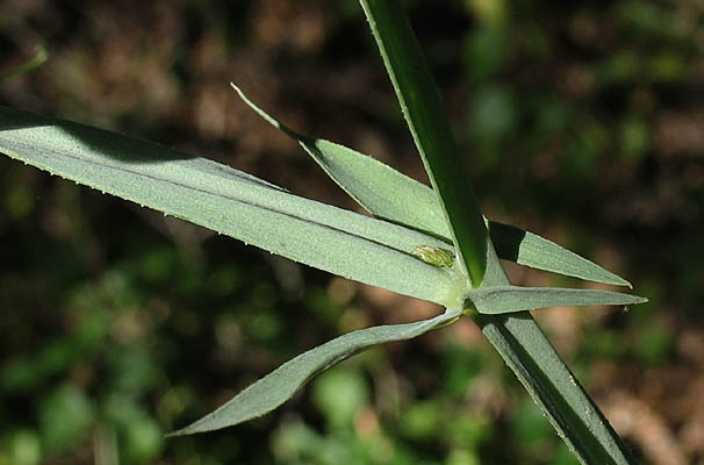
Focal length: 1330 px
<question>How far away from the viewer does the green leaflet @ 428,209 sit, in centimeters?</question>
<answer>13.7 centimeters</answer>
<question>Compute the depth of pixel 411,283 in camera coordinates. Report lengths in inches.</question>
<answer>5.2 inches</answer>
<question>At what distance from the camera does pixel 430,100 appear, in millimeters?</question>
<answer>122 millimeters</answer>
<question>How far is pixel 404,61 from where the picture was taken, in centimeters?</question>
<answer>11.9 centimeters</answer>
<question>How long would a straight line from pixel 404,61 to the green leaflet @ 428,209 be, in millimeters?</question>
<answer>22 millimeters</answer>
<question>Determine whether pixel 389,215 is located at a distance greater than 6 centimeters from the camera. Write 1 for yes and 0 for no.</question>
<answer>1</answer>
